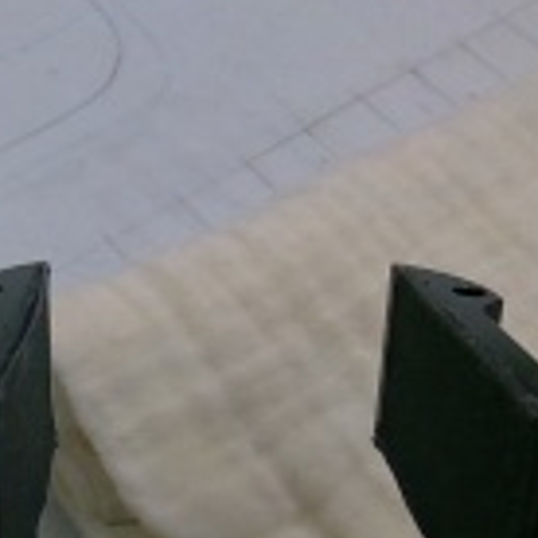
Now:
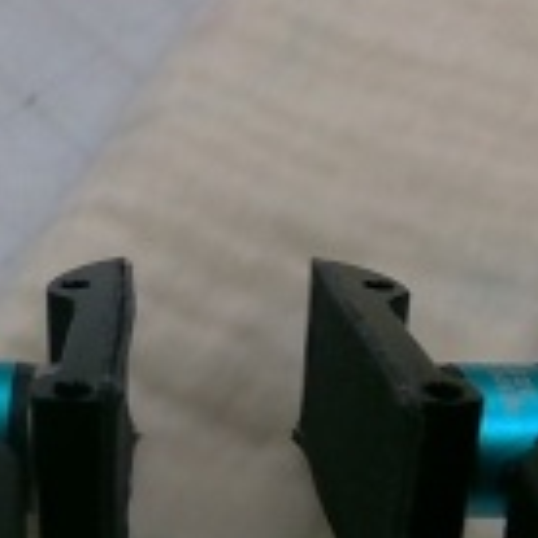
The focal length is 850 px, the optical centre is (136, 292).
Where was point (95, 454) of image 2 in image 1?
on the gripper
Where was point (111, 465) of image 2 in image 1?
on the gripper
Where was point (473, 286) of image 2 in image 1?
out of view
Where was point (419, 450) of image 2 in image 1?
on the gripper
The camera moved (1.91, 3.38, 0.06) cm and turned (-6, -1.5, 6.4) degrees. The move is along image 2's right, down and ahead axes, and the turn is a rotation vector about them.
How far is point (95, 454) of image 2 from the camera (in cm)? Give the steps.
In image 1: it moves with the camera, so can't triangulate
Estimated depth ≈ 7.2 cm
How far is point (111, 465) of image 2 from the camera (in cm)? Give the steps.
In image 1: it moves with the camera, so can't triangulate
Estimated depth ≈ 7.3 cm
